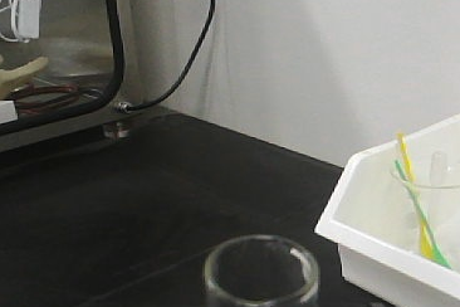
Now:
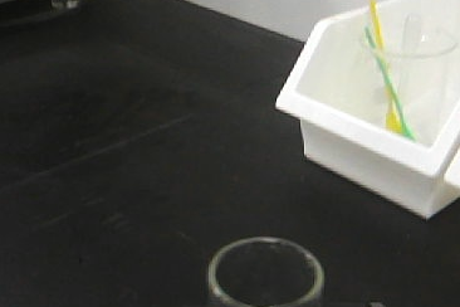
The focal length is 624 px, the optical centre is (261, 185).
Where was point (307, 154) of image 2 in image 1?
[345, 276]
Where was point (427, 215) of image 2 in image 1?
out of view
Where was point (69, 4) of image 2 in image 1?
[120, 134]
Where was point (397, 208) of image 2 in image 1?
out of view
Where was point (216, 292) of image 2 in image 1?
on the gripper
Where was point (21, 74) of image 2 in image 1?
[79, 201]
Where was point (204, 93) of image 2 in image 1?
[245, 217]
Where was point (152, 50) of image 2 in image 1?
[197, 176]
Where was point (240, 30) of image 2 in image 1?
[277, 155]
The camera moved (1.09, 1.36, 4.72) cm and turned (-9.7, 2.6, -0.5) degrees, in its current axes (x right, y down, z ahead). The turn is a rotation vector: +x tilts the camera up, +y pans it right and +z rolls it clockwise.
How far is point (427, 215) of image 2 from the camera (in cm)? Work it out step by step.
In image 1: out of view, so can't triangulate
Depth ≈ 47.8 cm
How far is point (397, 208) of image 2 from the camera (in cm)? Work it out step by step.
In image 1: out of view, so can't triangulate
Depth ≈ 50.0 cm
